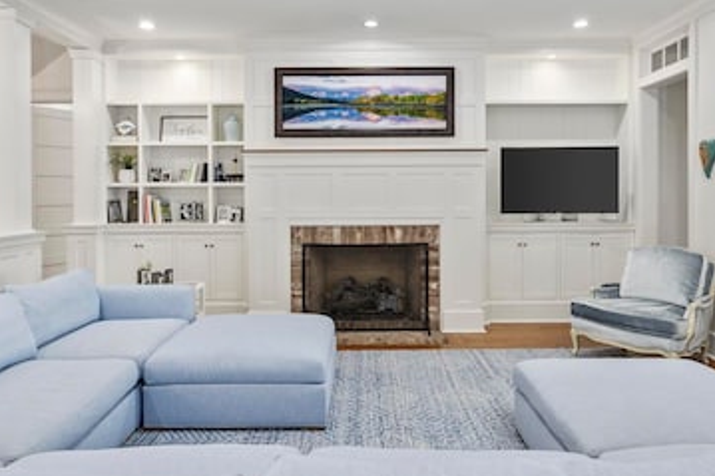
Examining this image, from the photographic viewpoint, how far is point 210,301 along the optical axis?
5.58 metres

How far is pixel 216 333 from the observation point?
345 centimetres

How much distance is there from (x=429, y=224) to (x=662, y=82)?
92.5 inches

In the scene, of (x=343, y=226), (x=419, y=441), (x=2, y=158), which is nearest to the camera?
(x=419, y=441)

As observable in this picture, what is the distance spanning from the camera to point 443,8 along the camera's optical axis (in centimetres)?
436

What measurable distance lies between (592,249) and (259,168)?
3172 mm

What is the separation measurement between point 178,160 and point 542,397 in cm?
443

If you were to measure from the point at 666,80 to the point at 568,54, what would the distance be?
91 cm

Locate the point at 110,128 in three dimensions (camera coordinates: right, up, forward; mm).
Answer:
(-2399, 1079, 5655)

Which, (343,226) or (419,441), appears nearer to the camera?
(419,441)

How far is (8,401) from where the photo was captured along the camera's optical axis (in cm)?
236

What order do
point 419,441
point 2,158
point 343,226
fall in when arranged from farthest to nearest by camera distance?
point 343,226
point 2,158
point 419,441

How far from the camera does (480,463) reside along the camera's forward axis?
44.5 inches

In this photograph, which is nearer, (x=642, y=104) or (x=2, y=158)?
(x=2, y=158)

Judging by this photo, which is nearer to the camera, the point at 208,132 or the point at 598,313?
the point at 598,313

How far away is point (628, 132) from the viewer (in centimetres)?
546

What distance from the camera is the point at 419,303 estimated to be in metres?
5.31

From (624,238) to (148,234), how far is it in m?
4.47

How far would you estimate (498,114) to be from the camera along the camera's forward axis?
5.67m

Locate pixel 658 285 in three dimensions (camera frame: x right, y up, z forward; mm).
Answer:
(2201, -338, 4285)

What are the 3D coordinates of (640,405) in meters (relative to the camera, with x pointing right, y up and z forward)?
(1.08, -0.63, 2.27)

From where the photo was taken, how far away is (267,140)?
5276 millimetres

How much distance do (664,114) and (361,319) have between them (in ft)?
10.9
